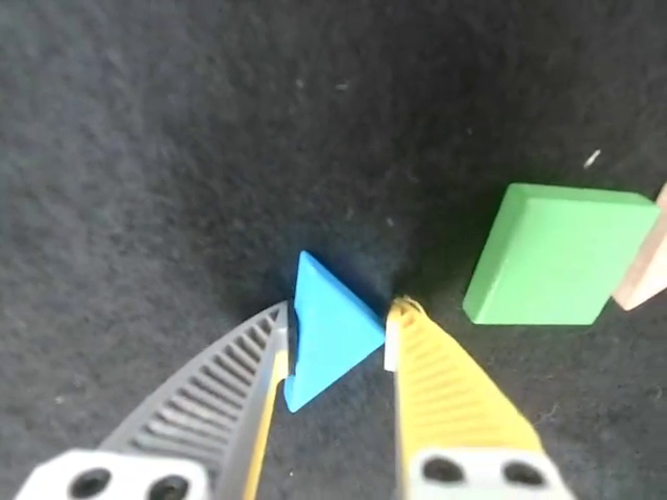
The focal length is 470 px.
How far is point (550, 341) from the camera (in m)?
0.13
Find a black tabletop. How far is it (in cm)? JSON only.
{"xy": [156, 155], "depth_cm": 8.6}
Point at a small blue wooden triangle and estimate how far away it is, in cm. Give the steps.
Pixel: (328, 339)
Edge pixels: (297, 331), (383, 341)
Span in the image = √((383 - 297)² + (341 - 331)²) = 87 px
True span ≈ 2.1 cm
Depth = focal length · true span / span in the image = 470 · 2.1 / 87 = 11.3 cm
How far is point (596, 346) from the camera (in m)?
0.14
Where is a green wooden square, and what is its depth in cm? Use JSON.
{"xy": [559, 256], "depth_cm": 10.9}
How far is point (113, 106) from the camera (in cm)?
8.1
